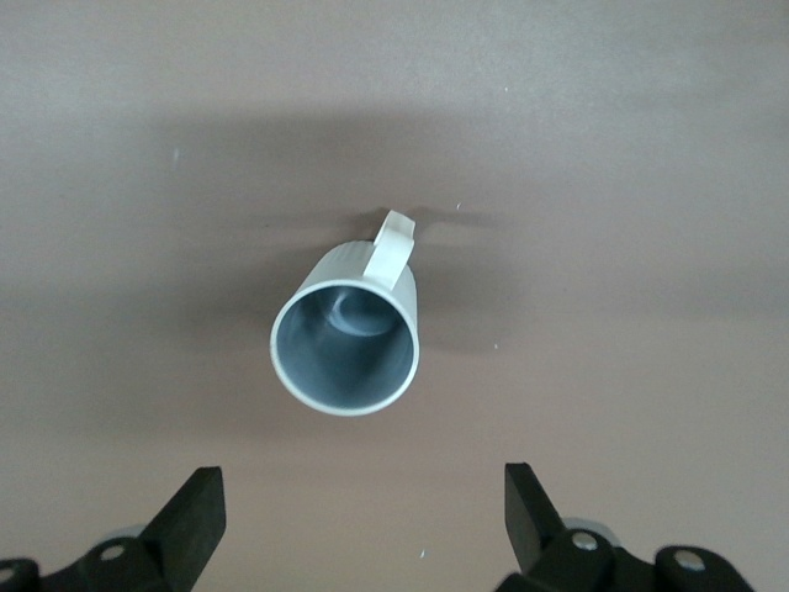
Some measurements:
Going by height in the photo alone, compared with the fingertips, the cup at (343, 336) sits higher.
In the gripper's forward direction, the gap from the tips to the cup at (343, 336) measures 0.201 meters.
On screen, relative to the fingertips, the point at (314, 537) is lower.
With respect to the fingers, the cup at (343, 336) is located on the left.
